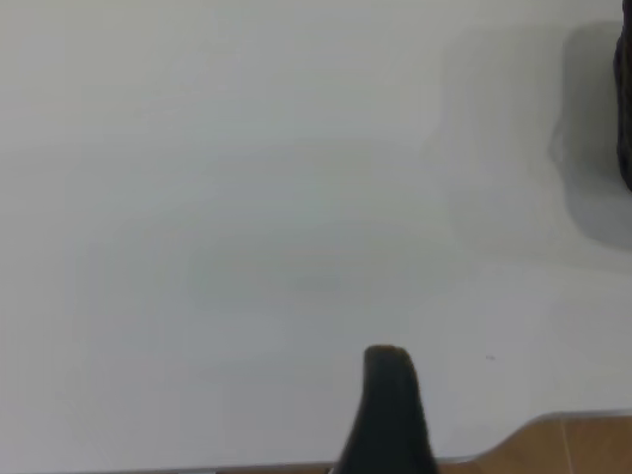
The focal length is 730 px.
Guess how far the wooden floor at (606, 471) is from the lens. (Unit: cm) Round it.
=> about 136 cm
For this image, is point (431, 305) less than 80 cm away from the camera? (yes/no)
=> yes
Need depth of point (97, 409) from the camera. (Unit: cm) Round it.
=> about 47 cm
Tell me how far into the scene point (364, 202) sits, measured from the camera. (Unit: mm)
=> about 533 mm
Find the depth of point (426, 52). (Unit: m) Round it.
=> about 0.59 m
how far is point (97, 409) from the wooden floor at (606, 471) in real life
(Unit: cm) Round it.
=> about 115 cm
